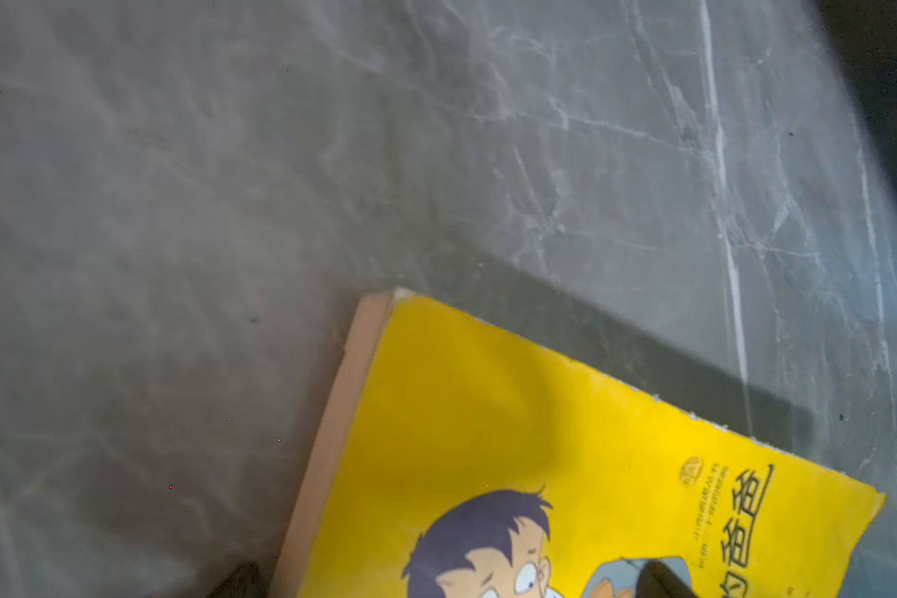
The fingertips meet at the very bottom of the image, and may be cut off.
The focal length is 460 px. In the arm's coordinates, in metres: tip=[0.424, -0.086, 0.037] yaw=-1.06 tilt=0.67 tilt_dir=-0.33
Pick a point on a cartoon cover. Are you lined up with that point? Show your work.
Cartoon cover: pixel (524, 422)
Going straight down, the gripper lands at: (435, 578)
Error right in the image ≈ 0.022 m
Error up in the image ≈ 0.029 m
Image right, in the arm's axes = (cos(yaw), sin(yaw)) = (cos(-1.06), sin(-1.06)) = (0.489, -0.872)
Image up, in the arm's axes = (-sin(yaw), cos(yaw)) = (0.872, 0.489)
Move = error right × image right + error up × image up = 0.022 × (0.489, -0.872) + 0.029 × (0.872, 0.489) = (0.036, -0.005) m
Goal = tip + move = (0.424, -0.086) + (0.036, -0.005) = (0.460, -0.091) m
Distance to move = √(0.036² + (-0.005)²) = 0.036 m
Lined up (within 0.02 m)? 0.036 ≥ 0.02, so no
